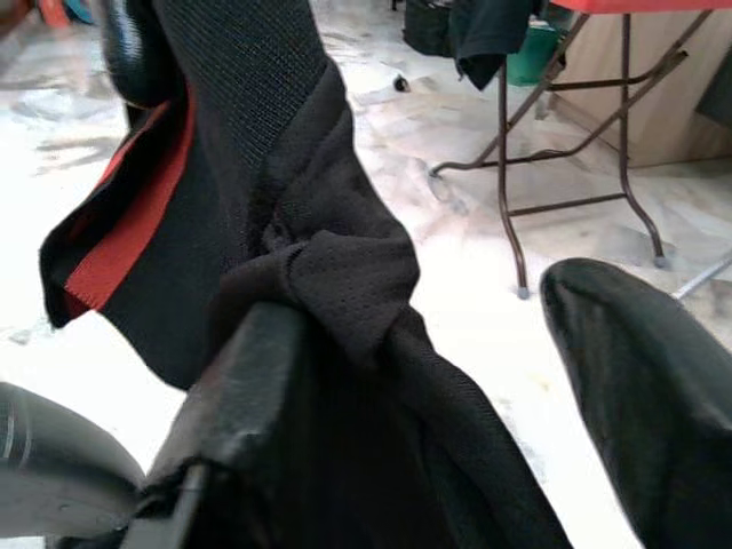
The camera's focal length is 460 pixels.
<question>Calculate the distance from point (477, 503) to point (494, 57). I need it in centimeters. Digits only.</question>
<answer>91.5</answer>
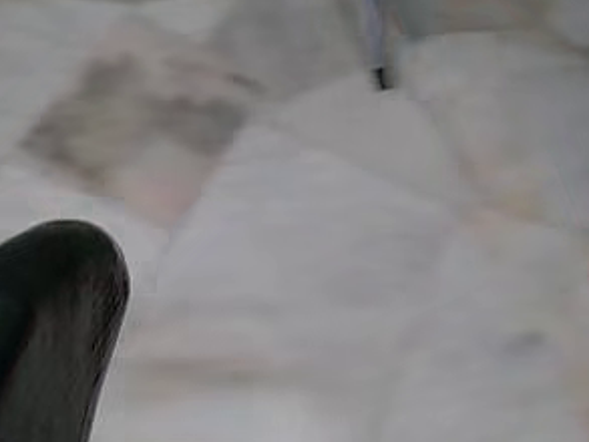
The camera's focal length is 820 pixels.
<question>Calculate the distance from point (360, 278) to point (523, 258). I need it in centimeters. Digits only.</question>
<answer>18.4</answer>
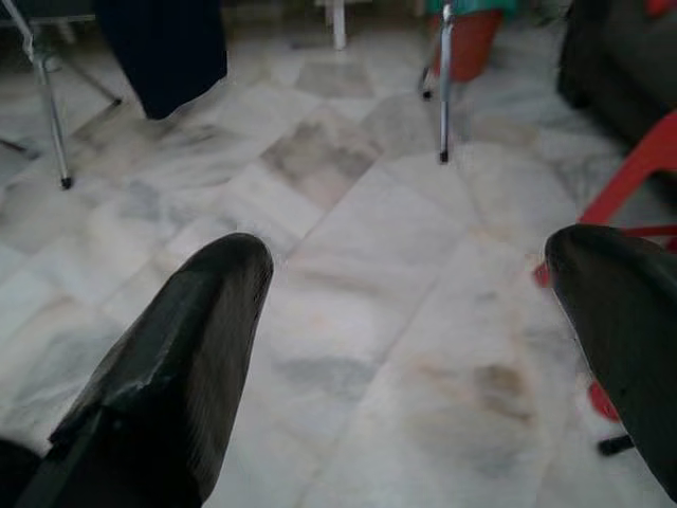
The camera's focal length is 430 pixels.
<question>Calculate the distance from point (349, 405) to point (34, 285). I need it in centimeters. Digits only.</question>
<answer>76.6</answer>
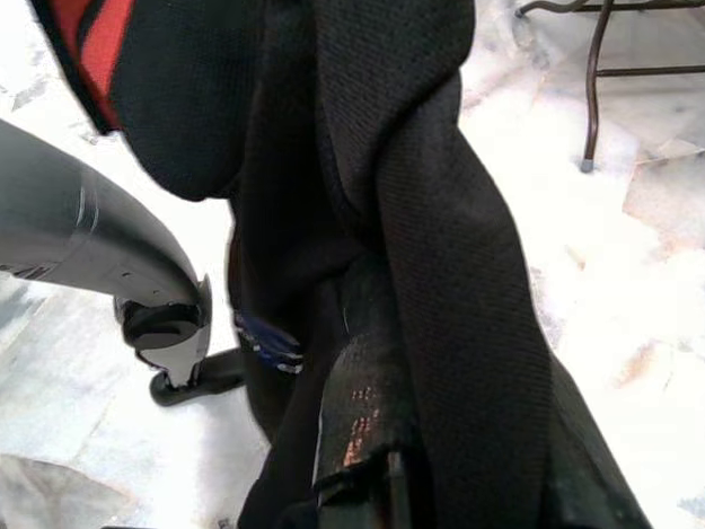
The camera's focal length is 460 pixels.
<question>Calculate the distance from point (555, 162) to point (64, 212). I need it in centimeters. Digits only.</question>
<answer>105.2</answer>
